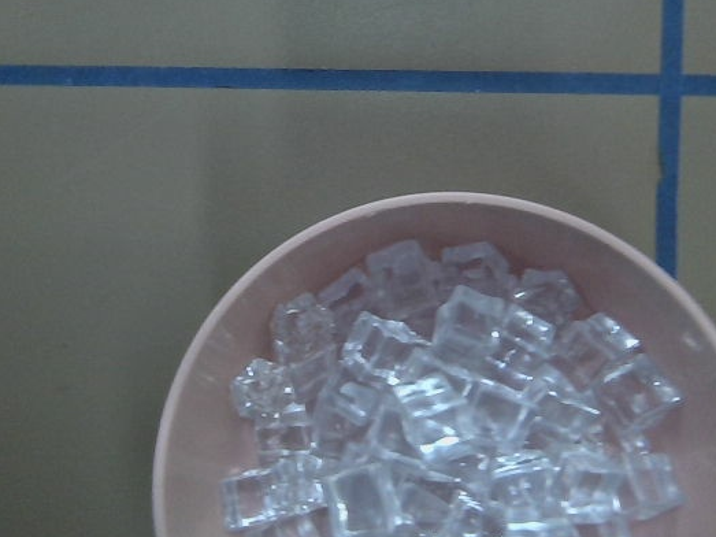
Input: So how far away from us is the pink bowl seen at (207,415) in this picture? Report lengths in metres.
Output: 0.239 m
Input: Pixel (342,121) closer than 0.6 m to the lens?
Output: yes
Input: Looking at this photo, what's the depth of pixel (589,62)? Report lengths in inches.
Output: 11.9 in
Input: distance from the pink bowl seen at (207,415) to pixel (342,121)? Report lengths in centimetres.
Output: 15.2 cm
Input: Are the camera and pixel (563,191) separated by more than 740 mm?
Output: no
